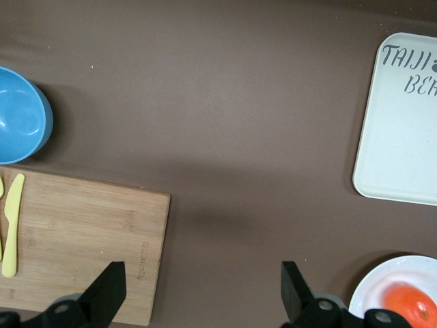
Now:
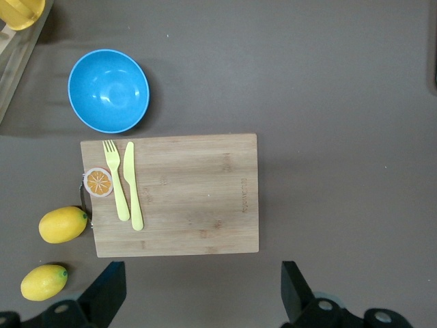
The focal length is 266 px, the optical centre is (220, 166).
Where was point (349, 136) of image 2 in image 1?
[273, 219]
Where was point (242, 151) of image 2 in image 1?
[149, 212]
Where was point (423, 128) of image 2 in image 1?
[350, 227]
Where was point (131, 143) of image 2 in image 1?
[21, 176]
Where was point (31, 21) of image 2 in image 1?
out of view
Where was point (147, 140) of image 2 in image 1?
[42, 176]
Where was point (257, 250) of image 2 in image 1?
[146, 324]
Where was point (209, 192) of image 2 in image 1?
[103, 249]
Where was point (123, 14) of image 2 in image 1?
[46, 30]
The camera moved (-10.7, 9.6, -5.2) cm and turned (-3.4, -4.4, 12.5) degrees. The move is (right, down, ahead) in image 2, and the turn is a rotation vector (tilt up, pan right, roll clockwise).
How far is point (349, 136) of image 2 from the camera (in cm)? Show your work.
In image 1: (273, 219)
Lens distortion: small
Without the rotation = (273, 219) rotated by (3.4, 4.4, -12.5) degrees = (303, 189)
Disparity in y = 189 - 136 = 53 px
Pixels from centre = 189 - 166 = 23 px
Depth = (focal length × move down - pixels from centre × move ahead) / disparity = (266 × 9.6 - 23 × (-5.2)) / 53 = (2553.6 - (-119.6)) / 53 = 2673.2 / 53 = 50.4 cm
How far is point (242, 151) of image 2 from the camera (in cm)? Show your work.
In image 1: (149, 212)
Lens distortion: small
Without the rotation = (149, 212) rotated by (3.4, 4.4, -12.5) degrees = (180, 207)
Disparity in x = 180 - 242 = -62 px
Pixels from centre = 180 - 220 = -40 px
Depth = (focal length × move right - pixels from centre × move ahead) / disparity = (266 × (-10.7) - (-40) × (-5.2)) / (-62) = (-2846.2 - 208) / (-62) = -3054.2 / (-62) = 49.3 cm
